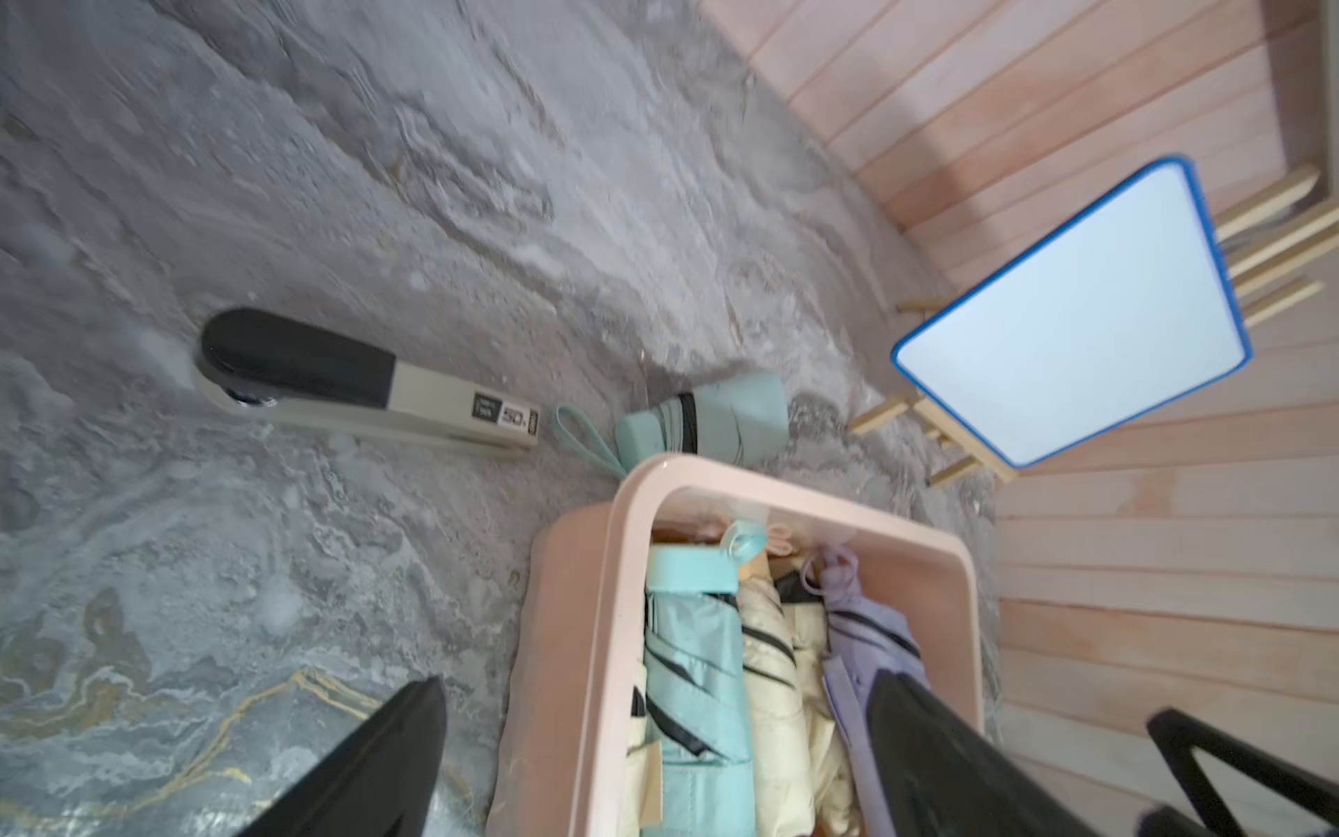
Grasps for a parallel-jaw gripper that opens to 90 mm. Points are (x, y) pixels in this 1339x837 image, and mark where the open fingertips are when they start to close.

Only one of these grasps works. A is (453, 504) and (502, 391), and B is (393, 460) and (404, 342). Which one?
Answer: B

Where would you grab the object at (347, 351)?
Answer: [[381, 448], [401, 347]]

